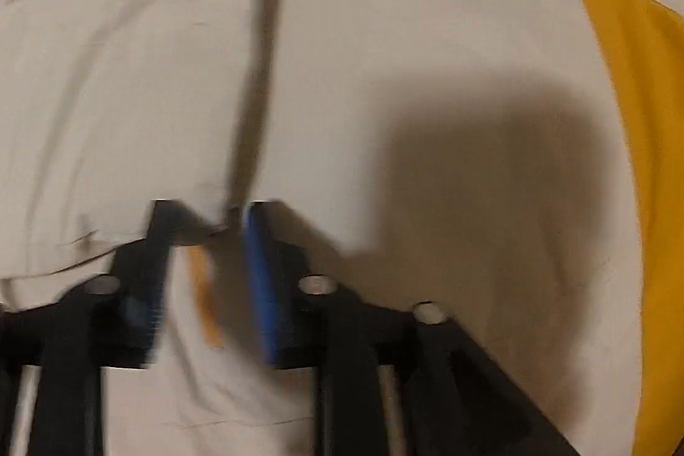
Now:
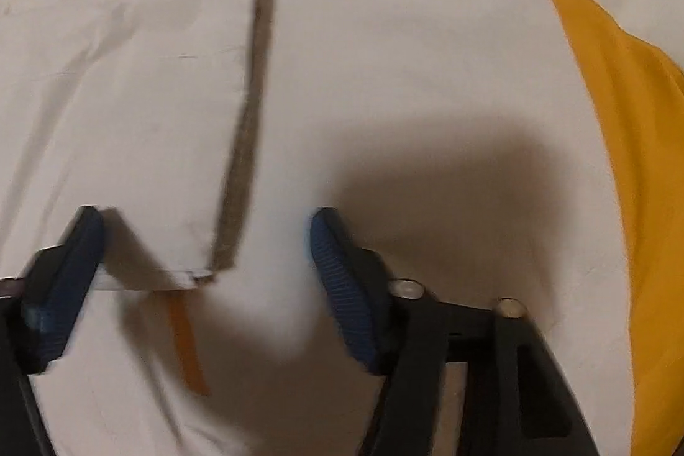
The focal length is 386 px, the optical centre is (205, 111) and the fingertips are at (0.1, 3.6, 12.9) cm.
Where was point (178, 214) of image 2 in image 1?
[193, 176]
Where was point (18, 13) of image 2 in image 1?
out of view
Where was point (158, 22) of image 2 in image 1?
out of view
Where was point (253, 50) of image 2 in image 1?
[263, 14]
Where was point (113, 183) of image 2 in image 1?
[133, 149]
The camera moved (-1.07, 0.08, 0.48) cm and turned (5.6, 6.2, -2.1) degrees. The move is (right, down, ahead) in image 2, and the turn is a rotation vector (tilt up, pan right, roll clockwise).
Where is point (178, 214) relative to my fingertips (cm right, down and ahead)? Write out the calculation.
In image 1: (193, 176)
Lens distortion: small
Without the rotation = (193, 176) rotated by (-5.6, -6.2, 2.1) degrees = (147, 215)
Disparity in x = 147 - 178 = -31 px
Pixels from centre = 147 - 205 = -58 px
Depth = (focal length · move right - pixels from centre · move ahead) / disparity = (386 · (-1.07) - (-58) · 0.48) / (-31) = (-413.02 - (-27.84)) / (-31) = -385.18 / (-31) = 12.4 cm
Right of the camera = (x - centre x) · depth / focal length = (178 - 205) · 12.4 / 386 = -0.9 cm
Down from the camera = (y - centre y) · depth / focal length = (214 - 111) · 12.4 / 386 = 3.3 cm
From the fingertips = (right, down, depth) - fingertips = (-0.9, 3.3, 12.4) - (0.1, 3.6, 12.9) = (-1.0, -0.3, -0.5) cm
Between the fingers? yes
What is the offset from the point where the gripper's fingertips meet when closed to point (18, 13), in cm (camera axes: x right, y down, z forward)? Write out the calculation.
In image 1: out of view, so can't triangulate
Depth by eye ≈ 20.9 cm
Right of the camera ≈ -11.3 cm
Down from the camera ≈ -5.9 cm
From the fingertips = (right, down, depth) - fingertips = (-11.3, -5.9, 20.9) - (0.1, 3.6, 12.9) = (-11.4, -9.5, 8.0) cm
Between the fingers? no
